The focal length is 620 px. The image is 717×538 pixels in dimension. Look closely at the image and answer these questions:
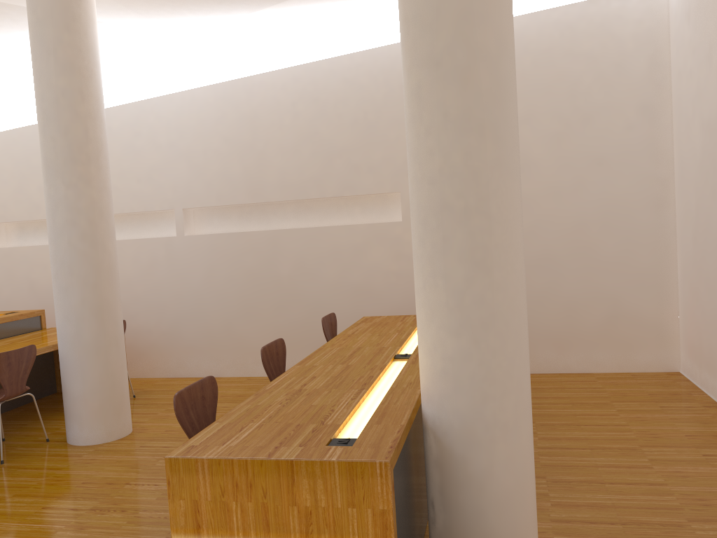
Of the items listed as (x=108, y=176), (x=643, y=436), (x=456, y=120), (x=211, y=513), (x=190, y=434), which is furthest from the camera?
(x=108, y=176)

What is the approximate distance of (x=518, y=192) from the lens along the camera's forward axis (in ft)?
7.53

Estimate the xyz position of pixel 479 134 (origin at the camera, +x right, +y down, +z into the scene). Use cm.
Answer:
(43, -48, 219)

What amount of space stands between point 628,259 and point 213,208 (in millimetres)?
3821

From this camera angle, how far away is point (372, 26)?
5.56 m

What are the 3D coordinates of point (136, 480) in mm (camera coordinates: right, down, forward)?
(-1246, 1187, 3492)

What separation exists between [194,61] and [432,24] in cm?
432

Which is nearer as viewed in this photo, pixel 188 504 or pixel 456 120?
pixel 188 504

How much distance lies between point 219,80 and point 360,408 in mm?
4314

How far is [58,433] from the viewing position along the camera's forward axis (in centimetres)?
449

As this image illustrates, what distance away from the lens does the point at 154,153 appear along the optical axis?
19.6 ft

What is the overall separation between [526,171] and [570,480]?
9.41 feet

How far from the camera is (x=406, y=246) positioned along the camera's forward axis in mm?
5515

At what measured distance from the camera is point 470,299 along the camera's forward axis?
2228 mm

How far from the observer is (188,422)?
104 inches

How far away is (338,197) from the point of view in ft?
18.7

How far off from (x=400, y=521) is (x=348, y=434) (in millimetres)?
341

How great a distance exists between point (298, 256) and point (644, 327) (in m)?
3.04

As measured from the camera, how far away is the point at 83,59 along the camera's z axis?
4.10 metres

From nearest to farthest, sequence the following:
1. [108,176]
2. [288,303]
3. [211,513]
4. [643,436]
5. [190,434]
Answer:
[211,513] → [190,434] → [643,436] → [108,176] → [288,303]

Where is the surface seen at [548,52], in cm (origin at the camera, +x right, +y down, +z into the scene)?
(157, -179, 514)

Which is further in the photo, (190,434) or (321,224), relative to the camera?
(321,224)
